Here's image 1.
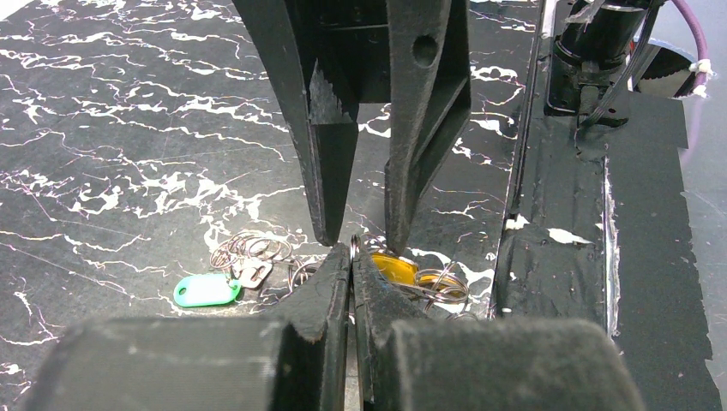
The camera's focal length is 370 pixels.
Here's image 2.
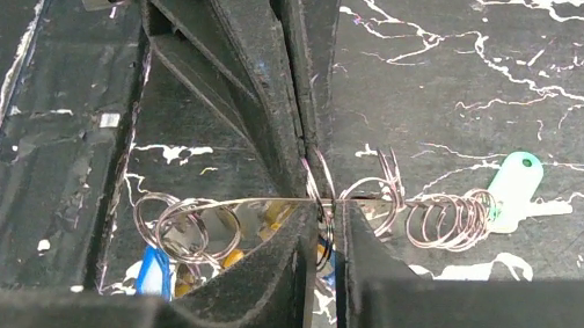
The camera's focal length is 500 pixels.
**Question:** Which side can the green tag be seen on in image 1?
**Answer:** left

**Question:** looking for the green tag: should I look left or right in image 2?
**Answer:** right

